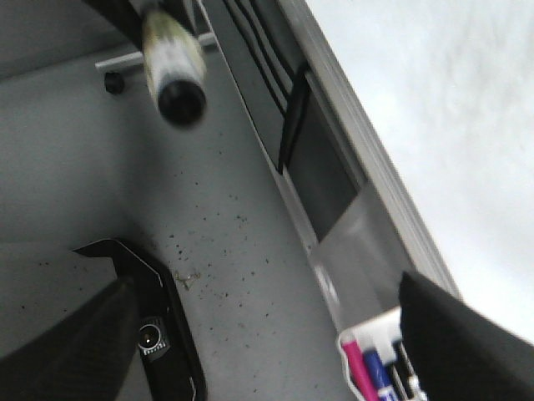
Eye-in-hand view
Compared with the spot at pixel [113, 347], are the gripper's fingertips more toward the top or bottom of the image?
top
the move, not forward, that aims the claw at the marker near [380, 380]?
0.103 m to the right, then 0.222 m down
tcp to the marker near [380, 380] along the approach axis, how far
0.191 m
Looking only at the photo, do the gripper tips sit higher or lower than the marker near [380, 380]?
higher
